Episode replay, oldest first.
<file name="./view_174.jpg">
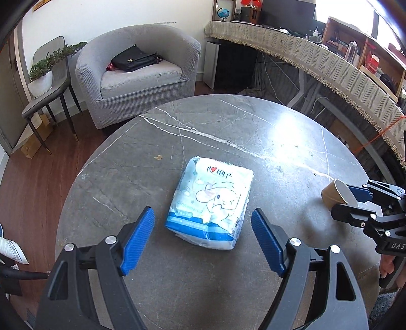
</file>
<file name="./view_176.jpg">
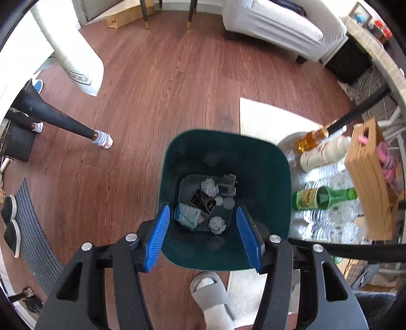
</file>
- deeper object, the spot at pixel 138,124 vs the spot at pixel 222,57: spot at pixel 222,57
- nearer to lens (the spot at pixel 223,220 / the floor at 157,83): spot at pixel 223,220
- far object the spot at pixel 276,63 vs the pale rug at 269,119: spot at pixel 276,63
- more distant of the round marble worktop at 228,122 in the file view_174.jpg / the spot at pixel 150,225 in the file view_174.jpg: round marble worktop at 228,122 in the file view_174.jpg
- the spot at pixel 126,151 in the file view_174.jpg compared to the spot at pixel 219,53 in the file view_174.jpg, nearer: spot at pixel 126,151 in the file view_174.jpg
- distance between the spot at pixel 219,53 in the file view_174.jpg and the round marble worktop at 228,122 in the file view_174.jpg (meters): 1.252
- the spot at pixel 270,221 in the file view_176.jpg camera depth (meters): 0.286
